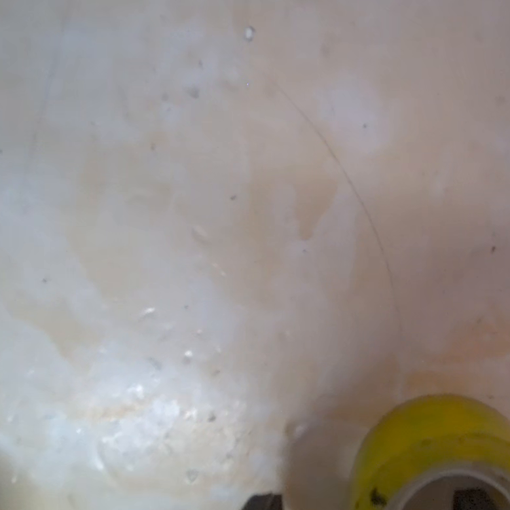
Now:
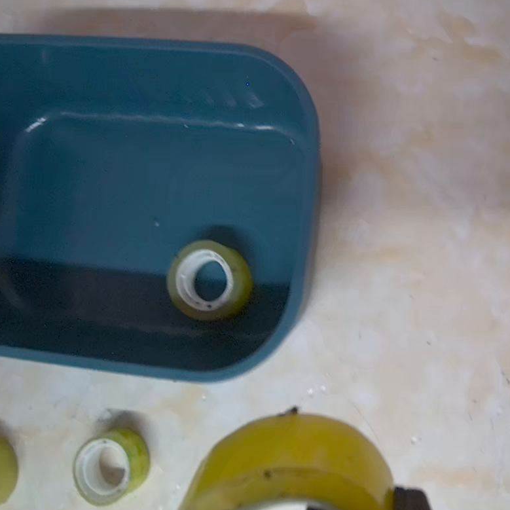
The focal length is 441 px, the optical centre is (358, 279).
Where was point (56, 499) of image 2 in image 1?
out of view
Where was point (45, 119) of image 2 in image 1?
out of view
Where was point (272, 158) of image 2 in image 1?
out of view
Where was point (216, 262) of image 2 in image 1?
out of view
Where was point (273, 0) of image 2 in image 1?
out of view
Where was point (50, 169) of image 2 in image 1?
out of view
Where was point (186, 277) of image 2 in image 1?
out of view
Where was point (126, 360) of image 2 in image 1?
out of view
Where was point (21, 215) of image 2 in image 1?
out of view
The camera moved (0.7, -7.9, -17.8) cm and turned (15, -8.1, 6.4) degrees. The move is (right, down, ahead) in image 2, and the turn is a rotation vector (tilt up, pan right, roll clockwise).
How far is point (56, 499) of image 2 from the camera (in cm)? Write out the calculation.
Match in image 1: out of view, so can't triangulate
Depth ≈ 29.2 cm
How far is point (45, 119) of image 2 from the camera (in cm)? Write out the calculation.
Match in image 1: out of view, so can't triangulate
Depth ≈ 31.4 cm
